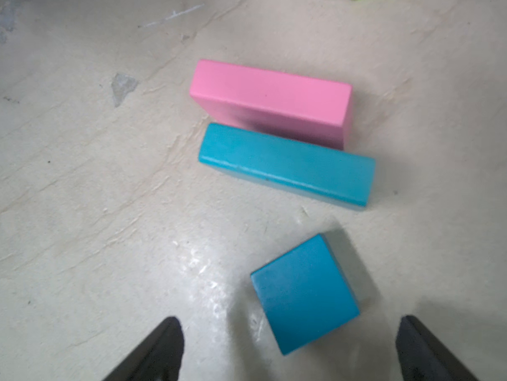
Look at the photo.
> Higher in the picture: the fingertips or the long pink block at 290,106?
the long pink block at 290,106
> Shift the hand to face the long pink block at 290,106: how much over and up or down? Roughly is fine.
left: 0 cm; up: 6 cm
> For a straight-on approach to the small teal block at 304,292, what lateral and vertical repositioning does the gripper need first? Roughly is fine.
right: 0 cm; up: 1 cm
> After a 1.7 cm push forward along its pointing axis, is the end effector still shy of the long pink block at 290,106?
yes
